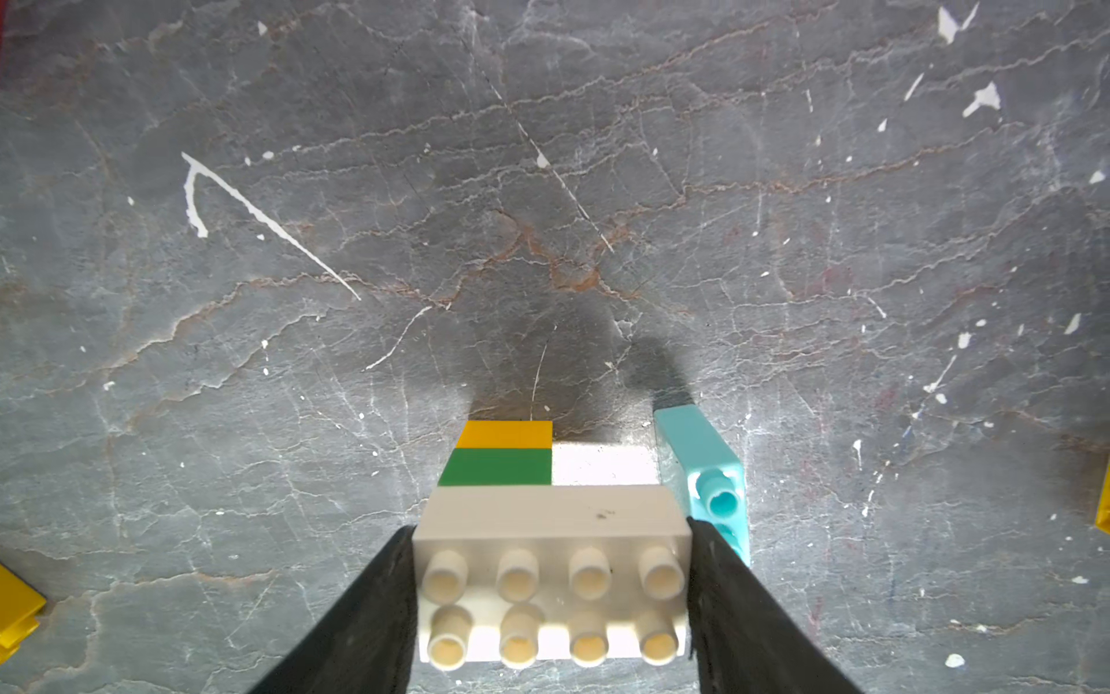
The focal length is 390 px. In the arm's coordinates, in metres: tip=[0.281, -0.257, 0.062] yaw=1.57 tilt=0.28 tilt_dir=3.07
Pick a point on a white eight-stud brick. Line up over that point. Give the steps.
White eight-stud brick: pixel (550, 600)
Going straight down, the gripper lands at: (554, 551)
Offset right in the picture ≈ -0.001 m
Offset up in the picture ≈ -0.002 m
Picture right, in the arm's axes = (cos(yaw), sin(yaw)) = (cos(1.57), sin(1.57)) = (0.001, 1.000)
Picture up, in the arm's axes = (-sin(yaw), cos(yaw)) = (-1.000, 0.001)
Move = offset right × picture right + offset up × picture up = -0.001 × (0.001, 1.000) + (-0.002) × (-1.000, 0.001) = (0.002, -0.001) m
New position = tip + move = (0.281, -0.257) + (0.002, -0.001) = (0.283, -0.258) m
Distance to move = √(0.002² + (-0.001)²) = 0.002 m
Lined up before the move (within 0.02 m)? 0.002 < 0.02, so yes
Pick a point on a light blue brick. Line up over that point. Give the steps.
Light blue brick: pixel (697, 456)
Going straight down, the gripper lands at: (554, 551)
Offset right in the picture ≈ 0.041 m
Offset up in the picture ≈ 0.015 m
Picture right, in the arm's axes = (cos(yaw), sin(yaw)) = (cos(1.57), sin(1.57)) = (0.001, 1.000)
Picture up, in the arm's axes = (-sin(yaw), cos(yaw)) = (-1.000, 0.001)
Move = offset right × picture right + offset up × picture up = 0.041 × (0.001, 1.000) + 0.015 × (-1.000, 0.001) = (-0.015, 0.041) m
New position = tip + move = (0.281, -0.257) + (-0.015, 0.041) = (0.266, -0.216) m
Distance to move = √((-0.015)² + 0.041²) = 0.044 m
Lined up before the move (within 0.02 m)? 0.044 ≥ 0.02, so no
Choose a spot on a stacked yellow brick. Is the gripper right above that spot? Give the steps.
Stacked yellow brick: pixel (504, 434)
Going straight down, the gripper lands at: (554, 551)
Offset right in the picture ≈ -0.016 m
Offset up in the picture ≈ 0.010 m
Picture right, in the arm's axes = (cos(yaw), sin(yaw)) = (cos(1.57), sin(1.57)) = (0.001, 1.000)
Picture up, in the arm's axes = (-sin(yaw), cos(yaw)) = (-1.000, 0.001)
Move = offset right × picture right + offset up × picture up = -0.016 × (0.001, 1.000) + 0.010 × (-1.000, 0.001) = (-0.010, -0.016) m
New position = tip + move = (0.281, -0.257) + (-0.010, -0.016) = (0.271, -0.273) m
Distance to move = √((-0.010)² + (-0.016)²) = 0.019 m
Lined up (within 0.02 m)? 0.019 < 0.02, so yes
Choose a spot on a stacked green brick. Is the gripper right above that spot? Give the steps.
Stacked green brick: pixel (498, 468)
Going straight down, the gripper lands at: (554, 551)
Offset right in the picture ≈ -0.016 m
Offset up in the picture ≈ 0.009 m
Picture right, in the arm's axes = (cos(yaw), sin(yaw)) = (cos(1.57), sin(1.57)) = (0.001, 1.000)
Picture up, in the arm's axes = (-sin(yaw), cos(yaw)) = (-1.000, 0.001)
Move = offset right × picture right + offset up × picture up = -0.016 × (0.001, 1.000) + 0.009 × (-1.000, 0.001) = (-0.009, -0.016) m
New position = tip + move = (0.281, -0.257) + (-0.009, -0.016) = (0.272, -0.273) m
Distance to move = √((-0.009)² + (-0.016)²) = 0.018 m
Lined up (within 0.02 m)? 0.018 < 0.02, so yes
